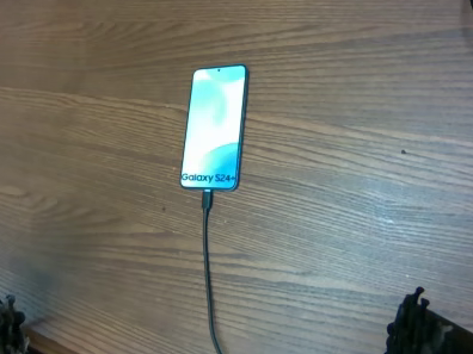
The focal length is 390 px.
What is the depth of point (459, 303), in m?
0.351
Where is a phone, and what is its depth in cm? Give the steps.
Position in the image: (219, 82)
Endpoints: (208, 188), (220, 67)
Span in the image = sqrt((220 - 208)^2 + (188 - 67)^2) = 122 px
Physical span ≈ 15.6 cm
Distance from the camera = focal length * physical span / span in the image = 390 * 15.6 / 122 = 49.9 cm
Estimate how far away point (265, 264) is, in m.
0.430
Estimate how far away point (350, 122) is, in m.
0.423
